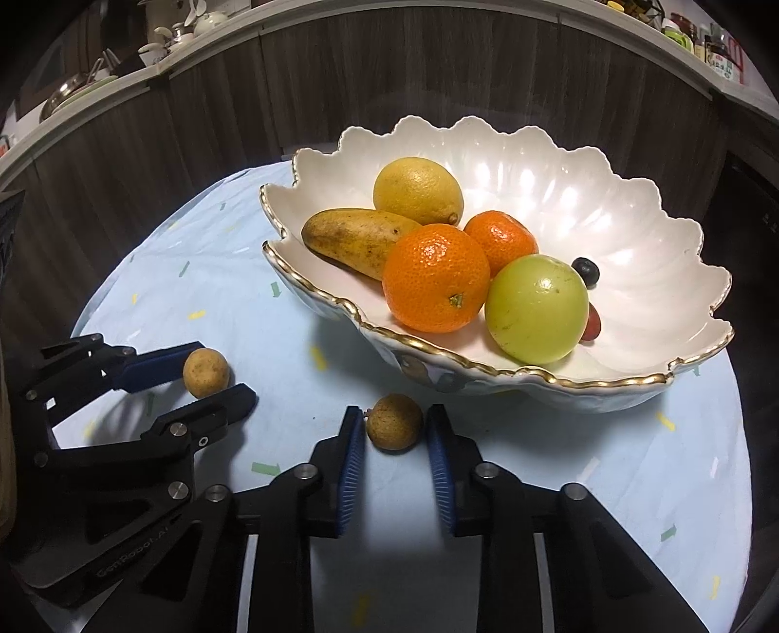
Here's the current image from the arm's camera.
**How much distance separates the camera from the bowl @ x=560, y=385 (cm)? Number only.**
6.9

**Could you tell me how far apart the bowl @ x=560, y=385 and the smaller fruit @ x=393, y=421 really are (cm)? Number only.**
6.3

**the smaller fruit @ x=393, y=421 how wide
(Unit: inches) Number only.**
0.9

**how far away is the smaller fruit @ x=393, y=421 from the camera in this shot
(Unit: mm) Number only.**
110

